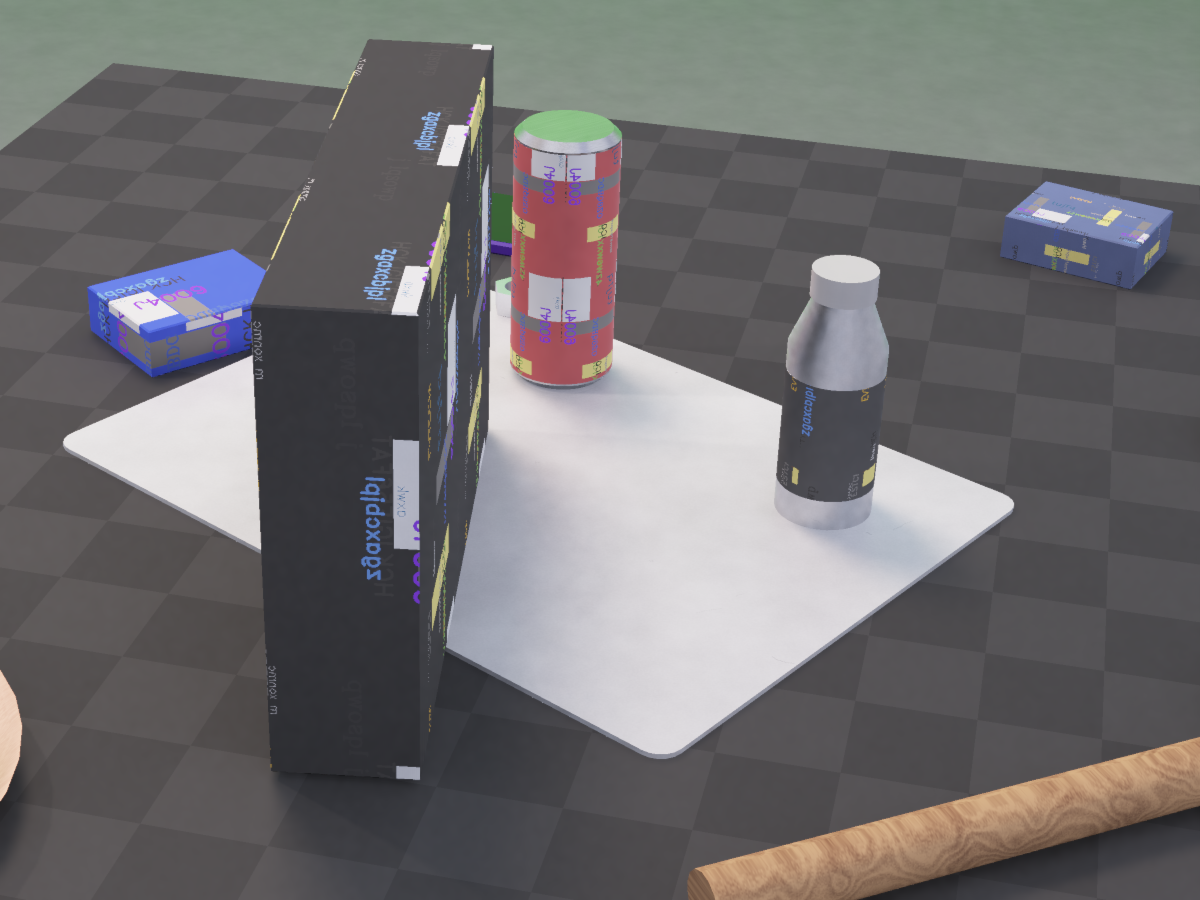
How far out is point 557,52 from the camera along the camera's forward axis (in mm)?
3712

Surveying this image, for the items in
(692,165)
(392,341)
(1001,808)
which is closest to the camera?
(392,341)

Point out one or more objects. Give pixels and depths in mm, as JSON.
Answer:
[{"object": "box", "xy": [374, 409], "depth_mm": 757}]

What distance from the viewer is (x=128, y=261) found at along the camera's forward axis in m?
1.245

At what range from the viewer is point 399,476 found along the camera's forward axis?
0.770 metres

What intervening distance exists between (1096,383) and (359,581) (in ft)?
1.673

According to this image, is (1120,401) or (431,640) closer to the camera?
(431,640)

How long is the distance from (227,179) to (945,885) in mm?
740

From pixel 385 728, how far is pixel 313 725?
0.027 meters

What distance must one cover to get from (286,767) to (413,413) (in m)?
0.163

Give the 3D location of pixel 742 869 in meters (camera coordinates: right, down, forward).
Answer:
(0.049, 0.145, 0.760)

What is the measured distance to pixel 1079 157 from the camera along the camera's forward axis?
3369 mm

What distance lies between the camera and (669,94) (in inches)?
139.76

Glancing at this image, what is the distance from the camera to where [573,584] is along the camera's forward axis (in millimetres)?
960

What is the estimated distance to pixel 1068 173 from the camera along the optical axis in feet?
4.653

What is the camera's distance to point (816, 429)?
3.231 feet

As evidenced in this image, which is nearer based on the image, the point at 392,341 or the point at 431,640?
the point at 392,341

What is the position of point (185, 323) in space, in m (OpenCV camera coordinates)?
(-0.212, -0.065, 1.120)
